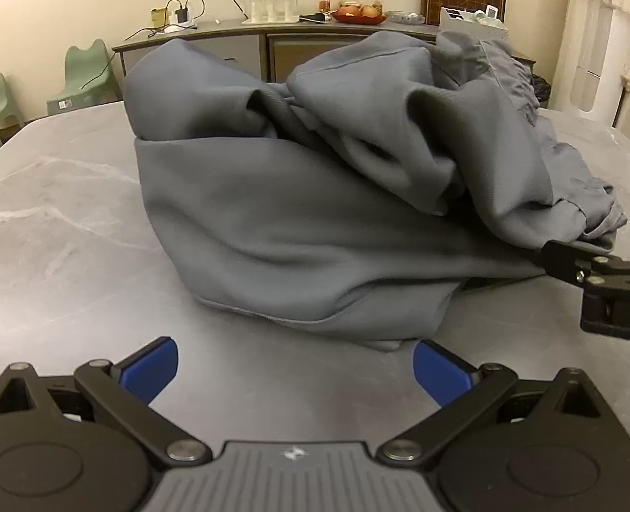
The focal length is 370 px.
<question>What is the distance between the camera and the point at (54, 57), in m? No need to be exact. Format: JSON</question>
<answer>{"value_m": 1.37}</answer>
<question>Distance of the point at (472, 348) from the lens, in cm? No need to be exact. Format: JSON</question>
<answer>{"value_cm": 21}</answer>
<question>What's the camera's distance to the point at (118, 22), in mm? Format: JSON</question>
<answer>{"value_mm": 1328}</answer>
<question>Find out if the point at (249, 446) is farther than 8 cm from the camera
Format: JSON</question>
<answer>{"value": false}</answer>
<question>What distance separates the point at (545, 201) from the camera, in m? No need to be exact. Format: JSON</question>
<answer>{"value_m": 0.18}</answer>
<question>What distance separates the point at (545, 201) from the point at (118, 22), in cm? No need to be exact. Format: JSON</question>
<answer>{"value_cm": 194}</answer>
